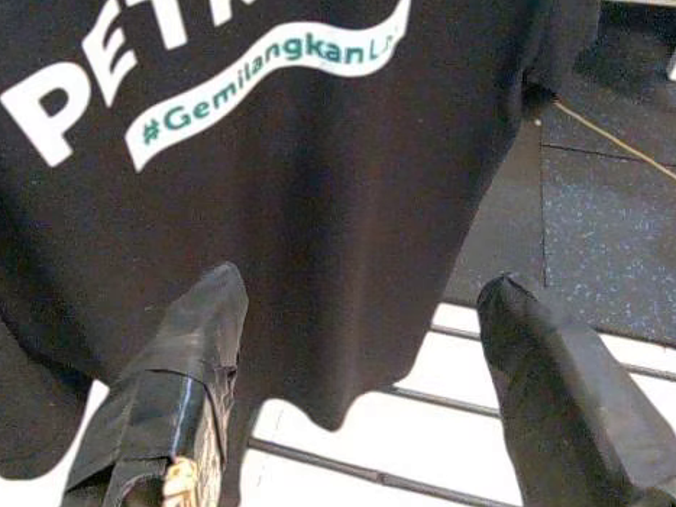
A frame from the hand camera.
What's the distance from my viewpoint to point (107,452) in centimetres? About 6.4 centimetres
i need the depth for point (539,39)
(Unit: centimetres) About 38.4 centimetres
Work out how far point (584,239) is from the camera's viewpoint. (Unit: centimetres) About 103.2 centimetres
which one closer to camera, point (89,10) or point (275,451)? Point (89,10)
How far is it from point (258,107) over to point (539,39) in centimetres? About 19.6 centimetres
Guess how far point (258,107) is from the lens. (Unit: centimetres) About 32.5 centimetres
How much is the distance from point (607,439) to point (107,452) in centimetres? About 5.6 centimetres
